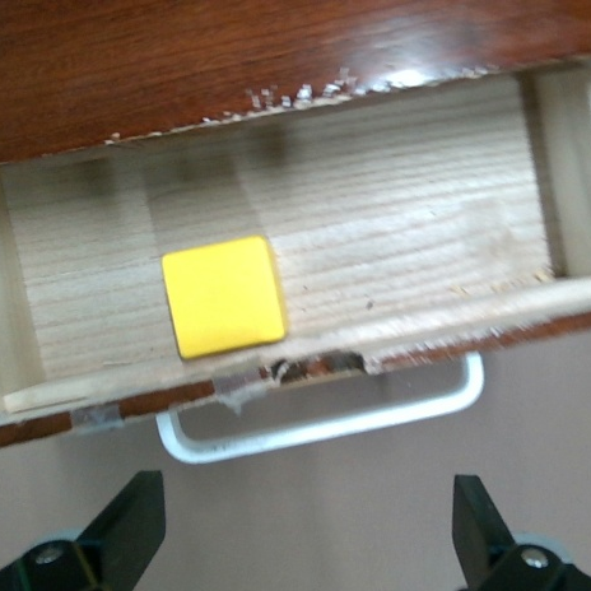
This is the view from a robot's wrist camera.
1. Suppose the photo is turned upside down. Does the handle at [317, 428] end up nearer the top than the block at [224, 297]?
yes
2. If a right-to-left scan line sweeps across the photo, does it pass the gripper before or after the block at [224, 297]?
before
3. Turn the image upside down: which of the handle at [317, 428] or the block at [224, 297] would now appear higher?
the handle
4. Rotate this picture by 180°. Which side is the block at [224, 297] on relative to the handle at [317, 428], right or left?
right
